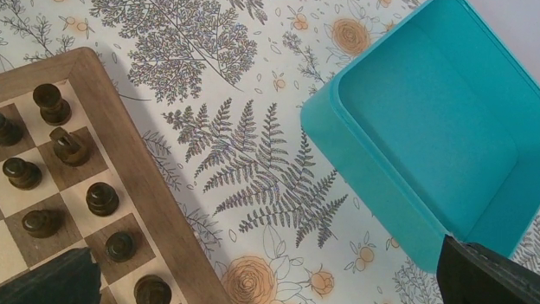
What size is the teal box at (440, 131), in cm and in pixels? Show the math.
True span ≈ 19.9 cm
Opposite edges: (370, 47), (525, 232)
Span in pixels = √((525 − 370)² + (232 − 47)²) = 241 px
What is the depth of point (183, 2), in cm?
30.6
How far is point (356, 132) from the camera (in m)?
0.26
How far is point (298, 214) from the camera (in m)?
0.29
